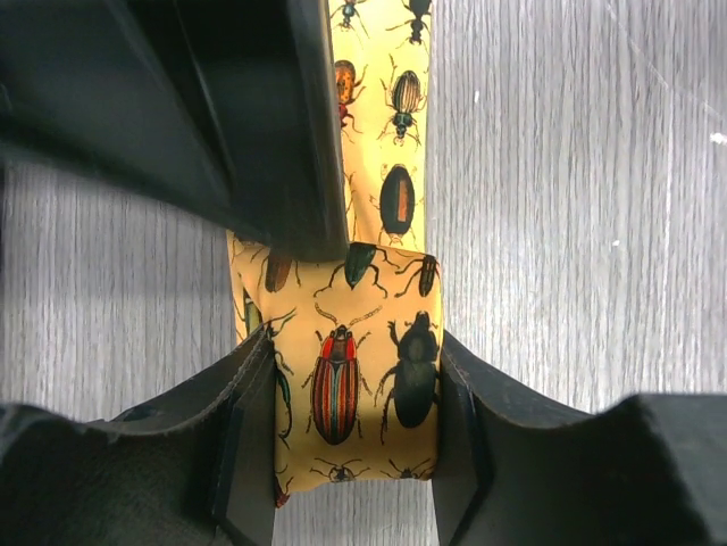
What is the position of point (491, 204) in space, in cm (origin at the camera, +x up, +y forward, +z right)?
(2.5, 15.8, 4.5)

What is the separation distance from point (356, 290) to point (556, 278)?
0.085 metres

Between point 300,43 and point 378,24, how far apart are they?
0.069 meters

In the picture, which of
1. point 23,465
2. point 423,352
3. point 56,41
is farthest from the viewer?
point 423,352

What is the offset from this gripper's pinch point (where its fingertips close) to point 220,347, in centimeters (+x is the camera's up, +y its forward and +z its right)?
(-0.7, 0.9, -4.8)

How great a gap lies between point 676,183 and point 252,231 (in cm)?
15.1

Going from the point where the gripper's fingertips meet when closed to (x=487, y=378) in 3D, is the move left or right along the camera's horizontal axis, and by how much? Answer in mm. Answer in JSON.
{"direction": "right", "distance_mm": 29}

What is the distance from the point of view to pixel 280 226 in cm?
9.6

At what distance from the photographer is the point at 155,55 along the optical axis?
2.40 inches

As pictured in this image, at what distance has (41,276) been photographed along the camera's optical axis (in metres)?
0.158

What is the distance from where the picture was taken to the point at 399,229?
0.385ft

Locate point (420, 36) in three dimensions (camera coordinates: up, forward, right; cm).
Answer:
(6.7, 12.4, 1.6)

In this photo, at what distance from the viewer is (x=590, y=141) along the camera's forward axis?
0.158 meters

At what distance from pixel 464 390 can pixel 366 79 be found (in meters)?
0.084

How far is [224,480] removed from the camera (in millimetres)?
73

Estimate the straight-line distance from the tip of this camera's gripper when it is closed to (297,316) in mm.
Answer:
42

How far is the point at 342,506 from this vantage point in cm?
15.7

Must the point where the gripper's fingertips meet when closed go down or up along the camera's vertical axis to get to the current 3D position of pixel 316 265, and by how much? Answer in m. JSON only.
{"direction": "up", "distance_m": 0.021}

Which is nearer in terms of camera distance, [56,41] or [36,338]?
[56,41]

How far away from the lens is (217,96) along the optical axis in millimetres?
68

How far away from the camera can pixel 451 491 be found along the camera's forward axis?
0.095 m

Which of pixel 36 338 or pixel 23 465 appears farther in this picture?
pixel 36 338

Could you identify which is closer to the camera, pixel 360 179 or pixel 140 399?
pixel 360 179

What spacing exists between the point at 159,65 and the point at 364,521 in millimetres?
153

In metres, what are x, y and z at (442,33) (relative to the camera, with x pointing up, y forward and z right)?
(0.087, 0.159, 0.028)

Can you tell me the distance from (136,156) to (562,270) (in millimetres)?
138

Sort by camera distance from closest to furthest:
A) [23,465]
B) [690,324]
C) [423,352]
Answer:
[23,465] → [423,352] → [690,324]
